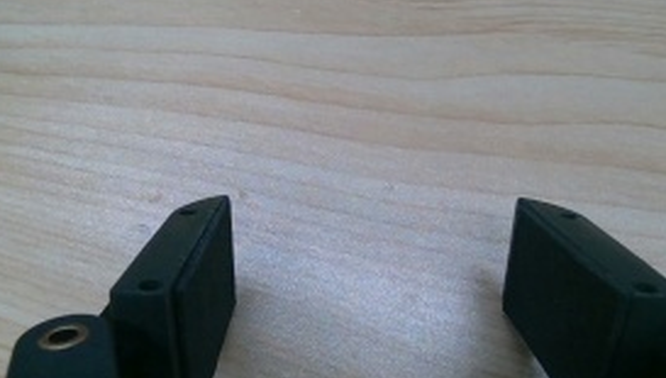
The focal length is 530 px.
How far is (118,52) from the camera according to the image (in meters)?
0.143

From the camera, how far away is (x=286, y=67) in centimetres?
14.0

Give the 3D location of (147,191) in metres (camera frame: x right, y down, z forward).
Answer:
(-0.042, 0.001, 0.120)

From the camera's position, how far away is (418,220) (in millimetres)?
117

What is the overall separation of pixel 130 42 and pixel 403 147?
0.261 feet

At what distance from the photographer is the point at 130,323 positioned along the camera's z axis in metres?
0.064

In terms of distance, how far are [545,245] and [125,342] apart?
61 millimetres

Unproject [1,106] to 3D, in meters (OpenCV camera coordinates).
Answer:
(-0.083, -0.021, 0.133)

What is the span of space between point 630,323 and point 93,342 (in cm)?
6.4

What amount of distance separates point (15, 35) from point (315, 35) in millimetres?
82

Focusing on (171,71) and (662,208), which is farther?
(171,71)

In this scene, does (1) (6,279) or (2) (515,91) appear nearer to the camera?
(1) (6,279)

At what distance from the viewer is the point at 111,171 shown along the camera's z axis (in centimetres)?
12.3

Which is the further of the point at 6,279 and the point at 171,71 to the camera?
the point at 171,71

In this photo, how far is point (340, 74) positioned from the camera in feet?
0.457

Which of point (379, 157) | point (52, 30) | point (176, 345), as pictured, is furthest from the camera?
point (52, 30)

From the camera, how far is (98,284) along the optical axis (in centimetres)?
10.8

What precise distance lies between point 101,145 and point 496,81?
0.327 ft

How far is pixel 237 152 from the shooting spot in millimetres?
126

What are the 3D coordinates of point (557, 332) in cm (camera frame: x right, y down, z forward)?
(3.3, 2.1, 7.7)

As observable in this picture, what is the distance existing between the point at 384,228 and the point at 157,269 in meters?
0.058

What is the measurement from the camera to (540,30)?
149mm

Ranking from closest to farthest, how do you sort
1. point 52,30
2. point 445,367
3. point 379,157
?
point 445,367 → point 379,157 → point 52,30
